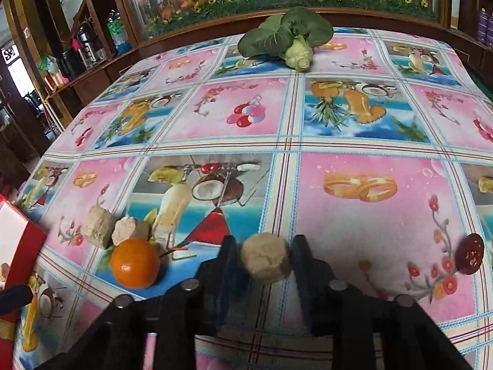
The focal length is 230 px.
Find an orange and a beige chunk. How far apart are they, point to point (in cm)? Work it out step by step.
Orange: at (135, 263), depth: about 10.8 cm
Beige chunk: at (265, 256), depth: about 11.0 cm
Difference in the image plane: about 7.3 cm
Depth difference = 11.0 - 10.8 = 0.2 cm
Straight-line distance = sqrt(difference in the image plane^2 + depth difference^2) = sqrt(7.3^2 + 0.2^2) = 7.3 cm
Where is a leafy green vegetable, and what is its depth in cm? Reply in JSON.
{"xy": [288, 34], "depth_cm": 25.1}
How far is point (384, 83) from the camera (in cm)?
23.6
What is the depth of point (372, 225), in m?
0.126
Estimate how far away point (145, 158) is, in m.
0.205
